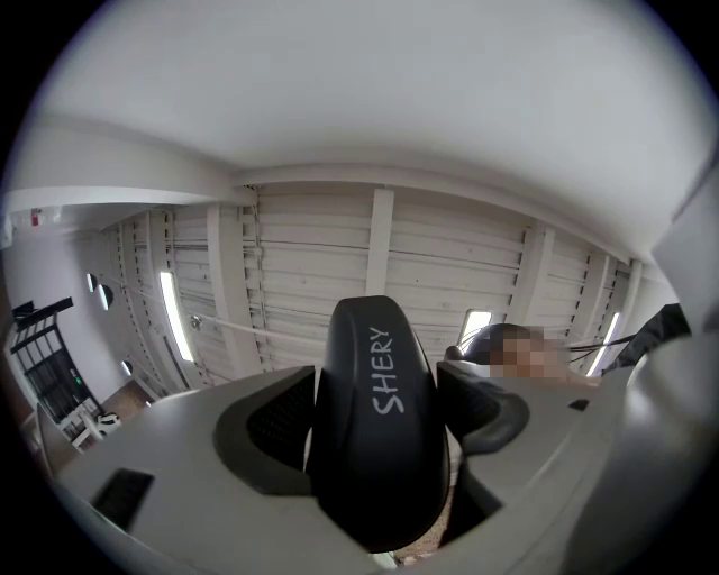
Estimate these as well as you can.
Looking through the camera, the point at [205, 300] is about 1.862 meters away.
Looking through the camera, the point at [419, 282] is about 1.633 meters away.
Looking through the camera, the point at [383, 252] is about 1.319 meters away.
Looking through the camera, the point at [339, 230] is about 1.538 meters away.
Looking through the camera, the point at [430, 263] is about 1.572 meters away.
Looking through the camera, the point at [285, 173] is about 1.081 meters away.
